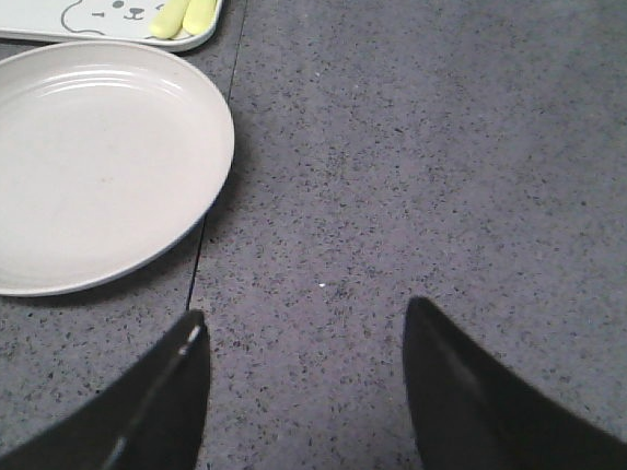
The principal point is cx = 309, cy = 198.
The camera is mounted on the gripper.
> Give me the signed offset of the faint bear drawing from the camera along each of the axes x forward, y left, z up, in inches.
17.6, 6.2, 6.2
